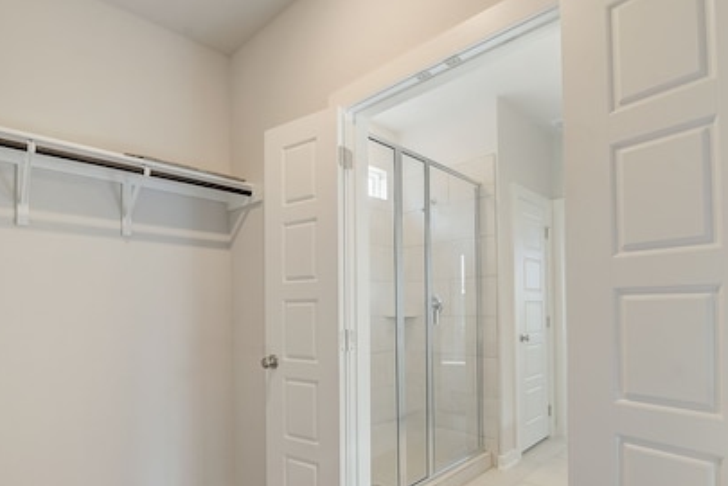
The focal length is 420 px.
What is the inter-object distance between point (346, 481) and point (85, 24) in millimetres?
2649

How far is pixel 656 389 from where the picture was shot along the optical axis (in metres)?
0.95

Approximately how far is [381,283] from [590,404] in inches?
74.9

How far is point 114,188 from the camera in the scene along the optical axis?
91.6 inches

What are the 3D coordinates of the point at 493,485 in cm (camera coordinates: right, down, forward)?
(91, 170, 268)

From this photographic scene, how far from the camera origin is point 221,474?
246cm

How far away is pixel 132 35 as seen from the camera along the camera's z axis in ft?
8.38

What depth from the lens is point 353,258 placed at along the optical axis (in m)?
1.94

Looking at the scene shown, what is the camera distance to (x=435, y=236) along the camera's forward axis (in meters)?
3.24

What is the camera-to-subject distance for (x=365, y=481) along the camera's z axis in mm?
1837

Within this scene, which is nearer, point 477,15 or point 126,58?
point 477,15

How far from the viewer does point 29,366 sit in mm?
1956

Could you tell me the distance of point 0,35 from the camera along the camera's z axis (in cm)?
213

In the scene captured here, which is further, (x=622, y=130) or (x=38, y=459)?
(x=38, y=459)

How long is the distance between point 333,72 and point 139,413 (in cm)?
205

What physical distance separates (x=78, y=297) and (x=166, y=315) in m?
0.43

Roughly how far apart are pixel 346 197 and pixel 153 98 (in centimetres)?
142

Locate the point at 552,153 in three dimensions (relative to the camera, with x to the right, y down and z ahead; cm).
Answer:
(185, -83, 416)

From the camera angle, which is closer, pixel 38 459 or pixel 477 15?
pixel 477 15

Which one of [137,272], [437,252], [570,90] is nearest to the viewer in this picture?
[570,90]

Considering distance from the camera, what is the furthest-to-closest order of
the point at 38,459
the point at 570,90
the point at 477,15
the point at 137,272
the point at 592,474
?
the point at 137,272, the point at 38,459, the point at 477,15, the point at 570,90, the point at 592,474

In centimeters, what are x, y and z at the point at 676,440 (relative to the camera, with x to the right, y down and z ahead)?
(74, 47, 90)

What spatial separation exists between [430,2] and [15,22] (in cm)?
194
